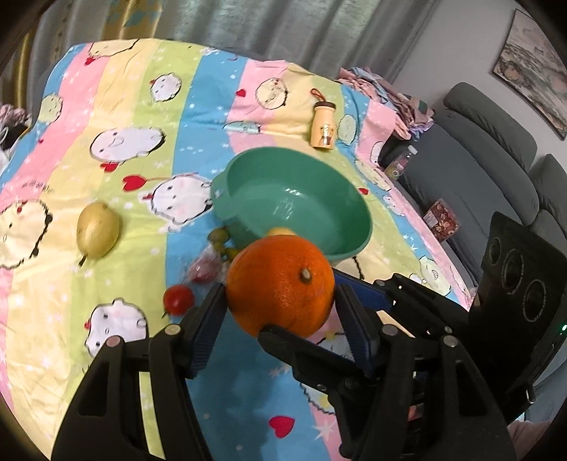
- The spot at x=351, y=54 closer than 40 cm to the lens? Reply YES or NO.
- NO
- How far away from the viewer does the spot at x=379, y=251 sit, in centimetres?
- 37.7 cm
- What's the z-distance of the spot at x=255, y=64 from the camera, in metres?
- 0.459 m
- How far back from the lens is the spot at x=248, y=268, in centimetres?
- 10.2 cm
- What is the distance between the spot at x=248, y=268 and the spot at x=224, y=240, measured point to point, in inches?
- 6.9 in
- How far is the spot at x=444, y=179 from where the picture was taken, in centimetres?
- 64.9 cm
